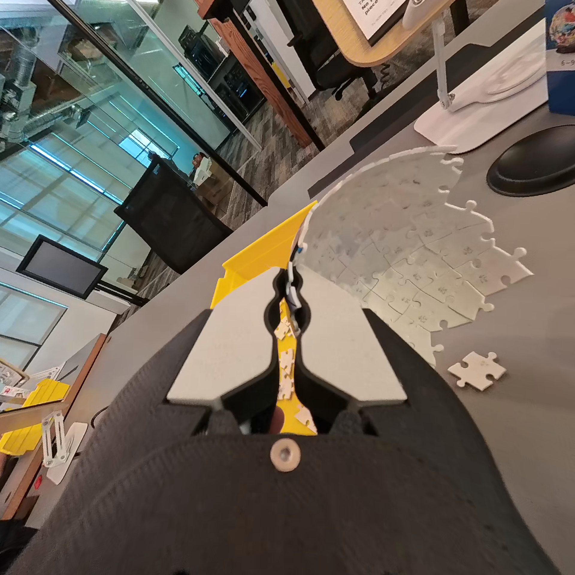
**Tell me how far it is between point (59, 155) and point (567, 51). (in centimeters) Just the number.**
670.2

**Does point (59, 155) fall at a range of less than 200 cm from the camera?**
no

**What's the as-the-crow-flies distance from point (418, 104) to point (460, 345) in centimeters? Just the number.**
48.2

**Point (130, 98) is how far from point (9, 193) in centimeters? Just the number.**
282.8

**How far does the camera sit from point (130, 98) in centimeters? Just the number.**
488.7

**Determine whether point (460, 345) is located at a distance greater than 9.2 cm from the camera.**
yes

